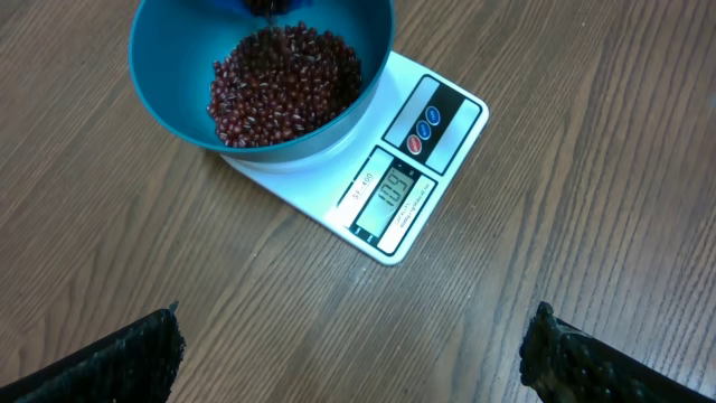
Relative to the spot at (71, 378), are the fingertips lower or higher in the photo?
higher
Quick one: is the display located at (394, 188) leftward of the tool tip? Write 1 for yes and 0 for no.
0
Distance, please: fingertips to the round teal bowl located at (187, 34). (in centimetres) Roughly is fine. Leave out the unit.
26
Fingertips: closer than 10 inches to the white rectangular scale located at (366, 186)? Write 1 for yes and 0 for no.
1
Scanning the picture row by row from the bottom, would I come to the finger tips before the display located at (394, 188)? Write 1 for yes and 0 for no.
1
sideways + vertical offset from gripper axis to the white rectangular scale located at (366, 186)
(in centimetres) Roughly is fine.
right: 1, down: 4
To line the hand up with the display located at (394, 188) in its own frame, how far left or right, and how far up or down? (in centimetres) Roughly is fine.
right: 3, down: 4
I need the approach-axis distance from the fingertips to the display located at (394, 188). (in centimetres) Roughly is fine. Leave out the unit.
18
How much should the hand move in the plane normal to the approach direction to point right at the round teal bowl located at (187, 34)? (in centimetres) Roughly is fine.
left: 13, up: 7
